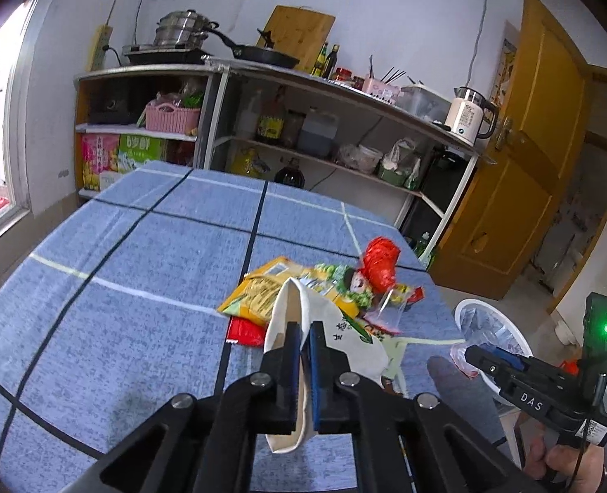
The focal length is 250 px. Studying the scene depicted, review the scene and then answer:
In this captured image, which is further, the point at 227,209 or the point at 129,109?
the point at 129,109

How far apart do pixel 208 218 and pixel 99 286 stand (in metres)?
0.189

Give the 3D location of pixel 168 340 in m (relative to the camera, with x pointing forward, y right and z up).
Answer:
(0.175, -0.110, -0.075)

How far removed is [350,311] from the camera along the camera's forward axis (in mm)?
228

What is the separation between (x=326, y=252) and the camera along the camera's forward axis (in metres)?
0.365

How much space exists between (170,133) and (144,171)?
18.47 inches

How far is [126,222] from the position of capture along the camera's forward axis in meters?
0.279

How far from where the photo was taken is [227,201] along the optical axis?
407 mm

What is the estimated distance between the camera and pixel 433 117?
3.048 feet

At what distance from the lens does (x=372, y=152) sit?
111.2cm

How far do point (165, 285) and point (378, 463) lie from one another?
239 millimetres

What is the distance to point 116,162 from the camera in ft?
2.821

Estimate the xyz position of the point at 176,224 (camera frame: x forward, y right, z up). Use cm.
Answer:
(31.1, -17.1, 3.1)

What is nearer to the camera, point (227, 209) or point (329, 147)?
point (227, 209)

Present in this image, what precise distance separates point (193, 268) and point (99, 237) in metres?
0.138

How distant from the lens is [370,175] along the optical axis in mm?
1153

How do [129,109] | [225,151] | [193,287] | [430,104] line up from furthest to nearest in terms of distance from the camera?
[225,151] > [430,104] > [129,109] > [193,287]

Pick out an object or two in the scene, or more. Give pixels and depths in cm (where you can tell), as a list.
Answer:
- white paper bag [294, 309]
- table [100, 309]: 16.8 cm
